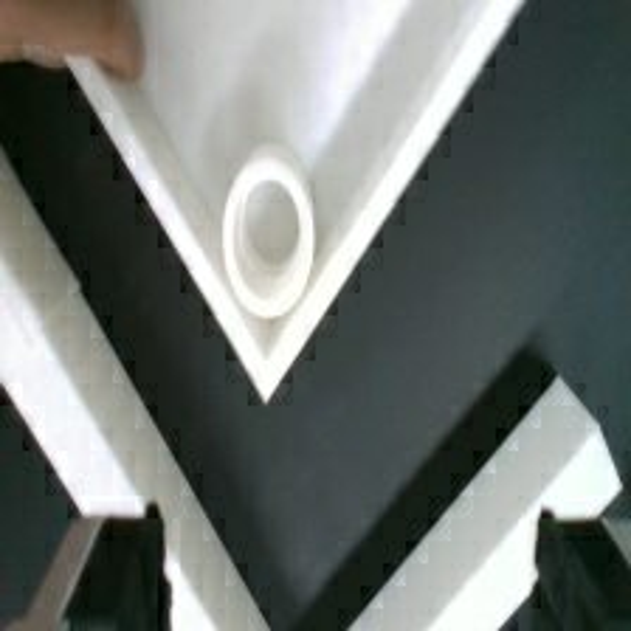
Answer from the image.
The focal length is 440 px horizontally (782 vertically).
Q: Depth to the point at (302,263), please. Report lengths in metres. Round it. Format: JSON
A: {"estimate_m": 0.16}
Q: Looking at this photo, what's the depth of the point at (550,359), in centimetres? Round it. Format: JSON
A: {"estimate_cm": 20}
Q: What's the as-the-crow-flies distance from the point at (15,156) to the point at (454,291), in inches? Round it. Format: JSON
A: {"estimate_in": 7}
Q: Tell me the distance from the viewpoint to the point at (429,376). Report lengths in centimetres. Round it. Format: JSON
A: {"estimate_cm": 20}
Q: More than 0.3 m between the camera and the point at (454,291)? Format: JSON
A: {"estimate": false}
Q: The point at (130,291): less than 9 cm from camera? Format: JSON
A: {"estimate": false}
